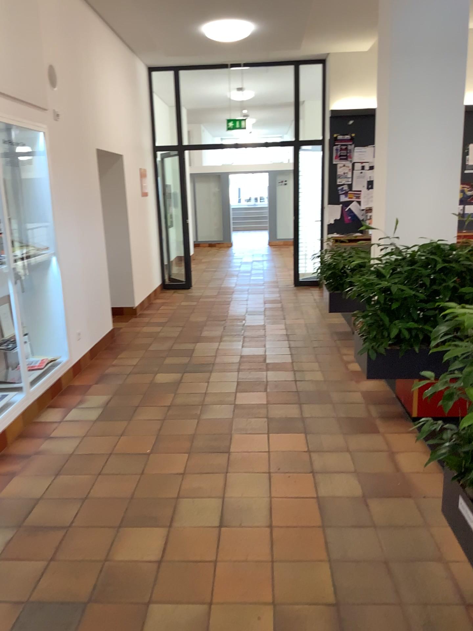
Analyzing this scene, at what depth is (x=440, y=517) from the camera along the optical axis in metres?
2.57

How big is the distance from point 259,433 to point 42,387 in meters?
1.81

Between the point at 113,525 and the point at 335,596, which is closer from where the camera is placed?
the point at 335,596

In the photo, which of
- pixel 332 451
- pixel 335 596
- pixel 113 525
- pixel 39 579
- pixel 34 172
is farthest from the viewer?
pixel 34 172

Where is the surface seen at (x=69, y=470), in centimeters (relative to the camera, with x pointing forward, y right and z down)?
(314, -100, 97)

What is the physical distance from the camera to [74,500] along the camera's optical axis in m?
2.83

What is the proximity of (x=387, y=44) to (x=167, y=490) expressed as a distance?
11.9 feet

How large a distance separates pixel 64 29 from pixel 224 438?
3.81 meters

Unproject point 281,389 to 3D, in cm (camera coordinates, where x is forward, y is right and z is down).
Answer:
(429, 37, 66)

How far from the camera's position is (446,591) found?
6.98ft

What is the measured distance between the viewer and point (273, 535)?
2510mm

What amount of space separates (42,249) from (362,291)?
2.64m

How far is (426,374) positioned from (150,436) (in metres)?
1.89

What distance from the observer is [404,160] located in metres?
4.22

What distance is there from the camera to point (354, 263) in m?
3.97

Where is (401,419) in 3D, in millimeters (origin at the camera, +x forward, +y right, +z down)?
(3664, 1162, 773)

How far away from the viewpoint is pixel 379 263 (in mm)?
3652

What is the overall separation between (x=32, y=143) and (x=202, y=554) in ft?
11.4

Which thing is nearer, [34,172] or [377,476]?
[377,476]

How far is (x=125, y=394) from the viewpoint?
14.1ft

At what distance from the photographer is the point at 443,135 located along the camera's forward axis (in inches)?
164

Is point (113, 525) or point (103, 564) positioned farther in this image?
point (113, 525)

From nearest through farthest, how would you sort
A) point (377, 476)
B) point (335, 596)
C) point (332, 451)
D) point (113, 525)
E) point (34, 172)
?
1. point (335, 596)
2. point (113, 525)
3. point (377, 476)
4. point (332, 451)
5. point (34, 172)
